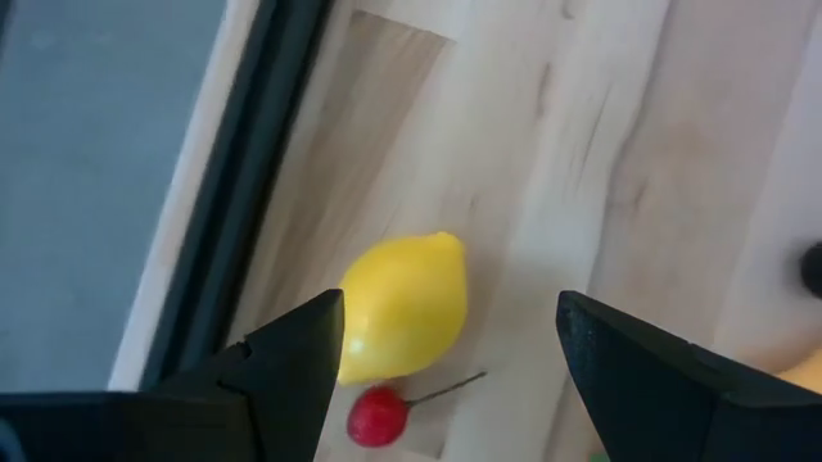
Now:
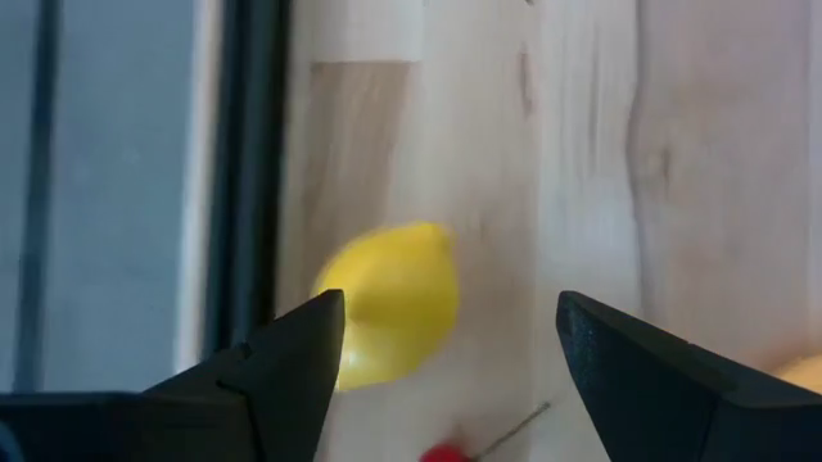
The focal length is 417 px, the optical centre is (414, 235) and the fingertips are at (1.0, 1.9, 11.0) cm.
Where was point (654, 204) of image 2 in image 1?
[619, 226]
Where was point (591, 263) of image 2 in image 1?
[554, 265]
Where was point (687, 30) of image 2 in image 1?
[691, 83]
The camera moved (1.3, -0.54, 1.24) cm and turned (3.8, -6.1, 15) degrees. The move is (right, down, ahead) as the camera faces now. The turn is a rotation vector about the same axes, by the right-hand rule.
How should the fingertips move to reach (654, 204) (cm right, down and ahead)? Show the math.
In image 1: (619, 226)
Lens distortion: small
Corrected for the turn = (619, 226) rotated by (-3.8, 6.1, -15) degrees = (670, 192)
Shift in x = 670 - 654 = 16 px
Pixels from centre = 670 - 414 = 256 px
Depth = (focal length * move right - pixels from centre * move ahead) / shift = (417 * 1.3 - 256 * 1.24) / 16 = (542.1 - 317.44) / 16 = 224.66 / 16 = 14.0 cm
Right of the camera = (x - centre x) * depth / focal length = (654 - 414) * 14.0 / 417 = 8.1 cm
Down from the camera = (y - centre y) * depth / focal length = (204 - 235) * 14.0 / 417 = -1.0 cm
Offset = (right, down, depth) - fingertips = (8.1, -1.0, 14.0) - (1.0, 1.9, 11.0) = (7.1, -2.9, 3.0) cm
Between the fingers? no
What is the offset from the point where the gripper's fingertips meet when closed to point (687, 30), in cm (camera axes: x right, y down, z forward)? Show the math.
In image 1: (691, 83)
Lens distortion: small, but the shift is too small to rely on once the turn is undone
Depth by eye ≈ 14.5 cm
Right of the camera = (x - centre x) * depth / focal length = (687 - 414) * 14.5 / 417 = 9.5 cm
Down from the camera = (y - centre y) * depth / focal length = (30 - 235) * 14.5 / 417 = -7.1 cm
Offset = (right, down, depth) - fingertips = (9.5, -7.1, 14.5) - (1.0, 1.9, 11.0) = (8.5, -9.0, 3.5) cm
Between the fingers? no
